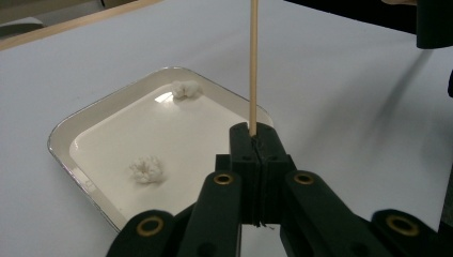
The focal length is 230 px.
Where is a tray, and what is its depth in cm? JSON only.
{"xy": [139, 123], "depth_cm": 22.4}
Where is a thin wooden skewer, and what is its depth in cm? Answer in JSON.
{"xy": [252, 126], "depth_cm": 10.2}
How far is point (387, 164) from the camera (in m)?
0.197
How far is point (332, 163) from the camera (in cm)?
19.8
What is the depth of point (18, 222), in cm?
16.0
